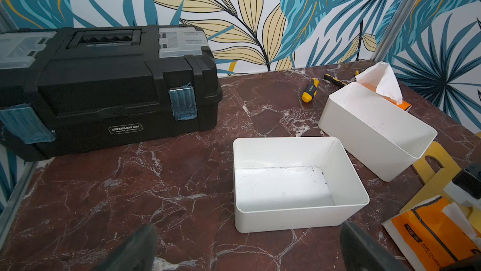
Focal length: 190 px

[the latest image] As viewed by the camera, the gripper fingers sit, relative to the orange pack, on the left.
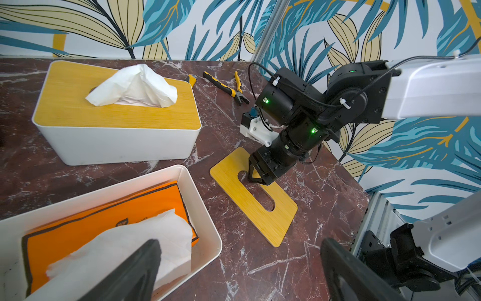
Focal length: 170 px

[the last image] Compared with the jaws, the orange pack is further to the left in the image.
